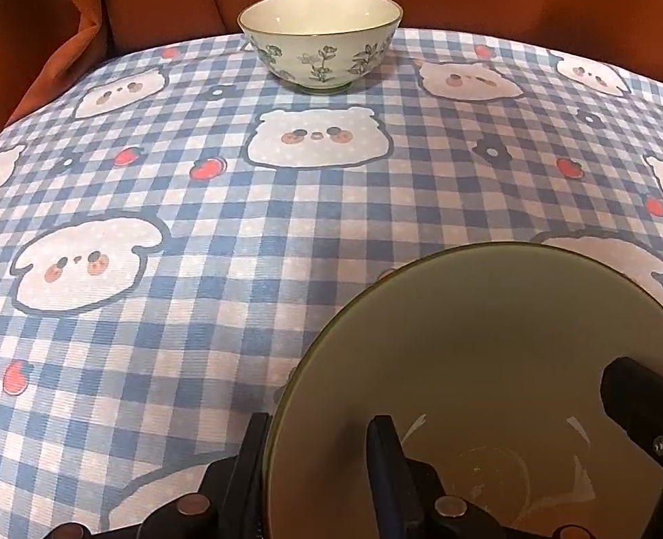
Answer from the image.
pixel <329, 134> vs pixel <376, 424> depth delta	189 millimetres
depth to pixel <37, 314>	211 millimetres
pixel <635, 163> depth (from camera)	288 millimetres
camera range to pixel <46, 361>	192 millimetres
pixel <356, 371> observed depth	110 millimetres
